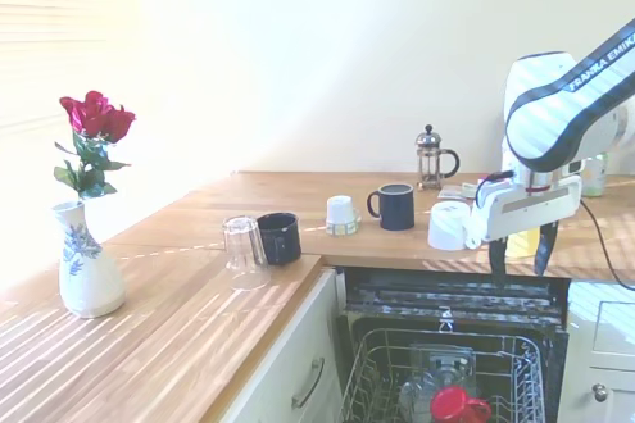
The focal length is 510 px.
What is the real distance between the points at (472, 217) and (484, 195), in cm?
3.9
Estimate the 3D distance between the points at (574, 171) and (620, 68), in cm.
26.8
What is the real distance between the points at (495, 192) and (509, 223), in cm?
6.1
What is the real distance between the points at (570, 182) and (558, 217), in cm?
5.9
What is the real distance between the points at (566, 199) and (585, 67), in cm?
30.0
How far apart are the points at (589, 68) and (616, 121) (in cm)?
11.3
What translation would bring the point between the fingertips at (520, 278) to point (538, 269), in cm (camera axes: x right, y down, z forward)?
3.5, -1.4, 1.5
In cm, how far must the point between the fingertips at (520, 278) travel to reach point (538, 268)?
4.1
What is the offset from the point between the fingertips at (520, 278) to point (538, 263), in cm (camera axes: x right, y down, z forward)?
3.4, -2.5, 1.2
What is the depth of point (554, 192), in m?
0.788
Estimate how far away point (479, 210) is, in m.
0.742
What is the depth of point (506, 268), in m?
0.799
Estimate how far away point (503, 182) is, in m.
0.747
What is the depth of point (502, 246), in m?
0.779
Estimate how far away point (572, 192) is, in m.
0.802
